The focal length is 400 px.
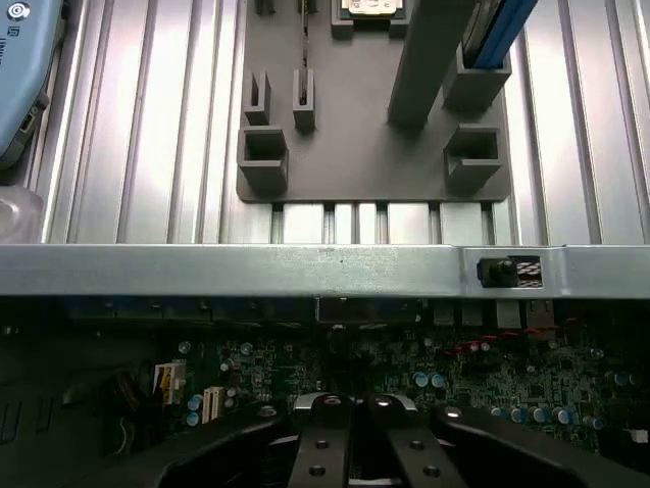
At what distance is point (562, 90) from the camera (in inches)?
12.96

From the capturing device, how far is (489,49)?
27.1 cm

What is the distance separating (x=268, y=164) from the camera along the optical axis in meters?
0.274

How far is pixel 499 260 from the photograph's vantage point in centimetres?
12.4

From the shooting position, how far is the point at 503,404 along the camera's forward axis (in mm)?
253

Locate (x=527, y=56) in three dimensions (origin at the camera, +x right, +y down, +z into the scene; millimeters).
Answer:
(171, -158, 338)

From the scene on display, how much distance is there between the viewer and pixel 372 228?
0.305 meters

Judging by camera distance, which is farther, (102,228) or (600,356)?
(102,228)

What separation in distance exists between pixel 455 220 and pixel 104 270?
0.810 ft

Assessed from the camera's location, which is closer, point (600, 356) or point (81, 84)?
point (600, 356)

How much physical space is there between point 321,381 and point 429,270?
0.531 feet

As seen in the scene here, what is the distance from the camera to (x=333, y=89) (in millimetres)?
330

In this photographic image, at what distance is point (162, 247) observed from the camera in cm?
12.8

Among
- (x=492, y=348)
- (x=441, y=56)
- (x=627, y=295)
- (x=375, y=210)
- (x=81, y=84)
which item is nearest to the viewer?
(x=627, y=295)

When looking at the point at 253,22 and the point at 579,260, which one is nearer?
the point at 579,260

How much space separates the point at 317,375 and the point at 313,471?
0.618 ft

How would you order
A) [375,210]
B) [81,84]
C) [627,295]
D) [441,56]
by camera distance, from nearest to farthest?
1. [627,295]
2. [441,56]
3. [375,210]
4. [81,84]

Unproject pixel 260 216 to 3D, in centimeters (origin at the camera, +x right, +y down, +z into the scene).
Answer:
(-5.0, -2.1, 31.0)

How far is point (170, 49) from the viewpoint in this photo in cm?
34.8

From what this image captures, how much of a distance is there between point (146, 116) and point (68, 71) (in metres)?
0.083

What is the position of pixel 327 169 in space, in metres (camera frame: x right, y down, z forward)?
(0.002, -0.057, 0.314)

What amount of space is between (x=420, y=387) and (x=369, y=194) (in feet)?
0.468

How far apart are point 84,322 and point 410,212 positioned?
0.224 metres
